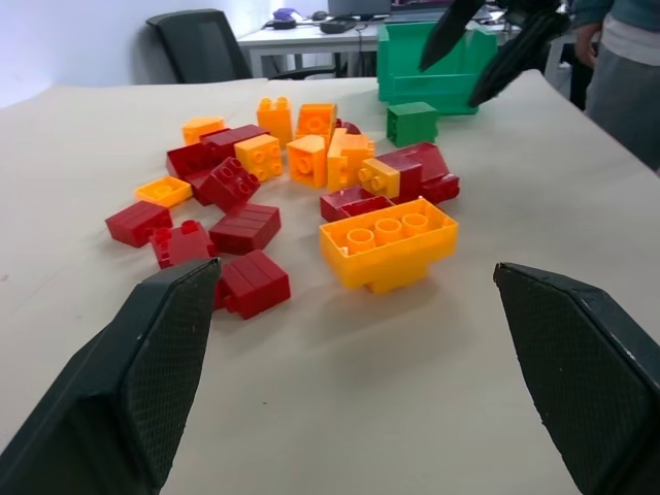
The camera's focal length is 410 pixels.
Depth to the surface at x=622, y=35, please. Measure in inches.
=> 32.7 in
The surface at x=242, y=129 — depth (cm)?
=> 36.4 cm
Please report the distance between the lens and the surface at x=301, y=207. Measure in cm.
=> 30.3 cm
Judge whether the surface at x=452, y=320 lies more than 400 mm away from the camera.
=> no
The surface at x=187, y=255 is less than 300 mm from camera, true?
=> yes
